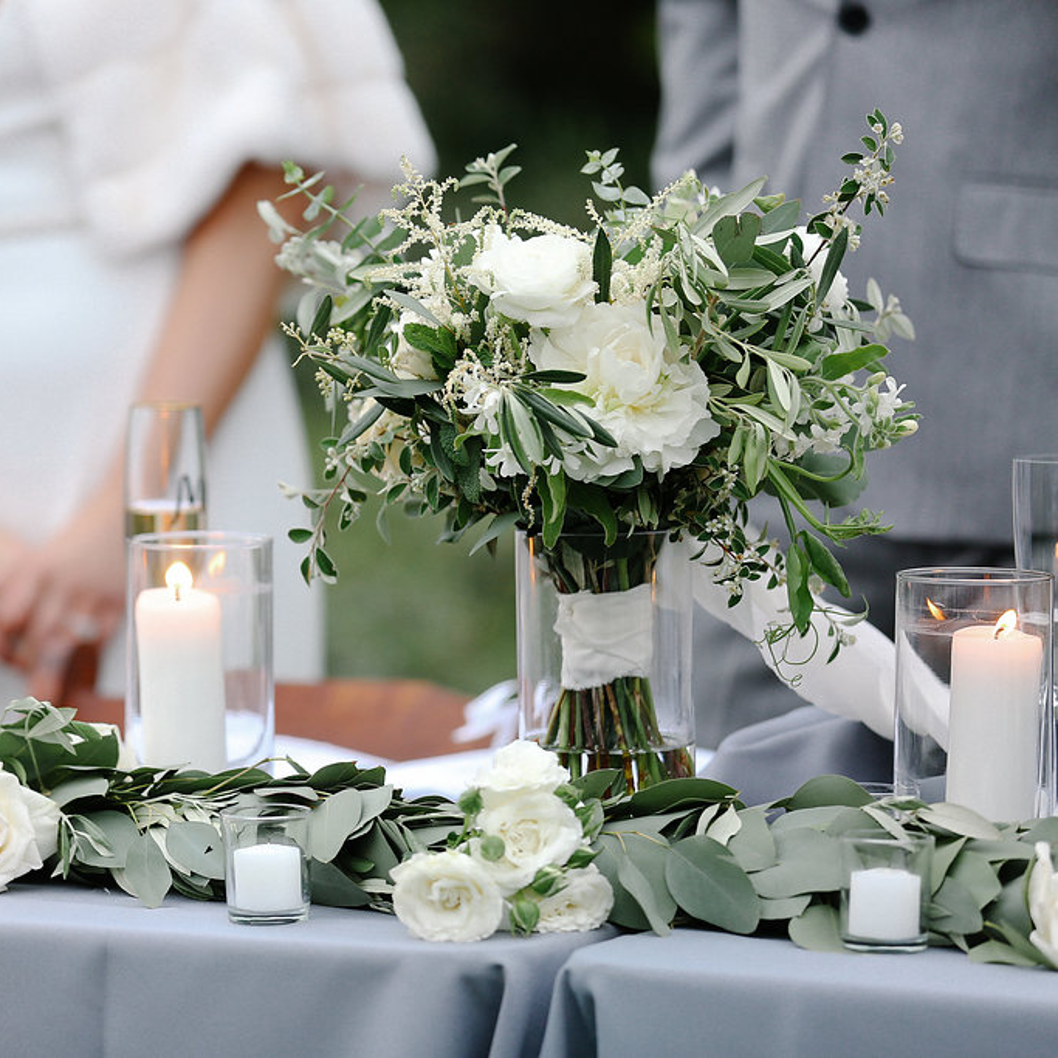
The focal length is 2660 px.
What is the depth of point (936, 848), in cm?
138.6
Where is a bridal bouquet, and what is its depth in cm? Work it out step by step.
Location: (603, 380)
Edge pixels: (288, 332), (913, 422)
Apparent size = √((913 - 288)² + (422 - 332)²) = 631 px
Physical size ≈ 35.7 cm
Depth = focal length · physical size / apparent size = 2660 · 35.7 / 631 = 150.5 cm
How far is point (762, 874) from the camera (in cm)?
139.8
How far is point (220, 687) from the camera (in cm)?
159.8
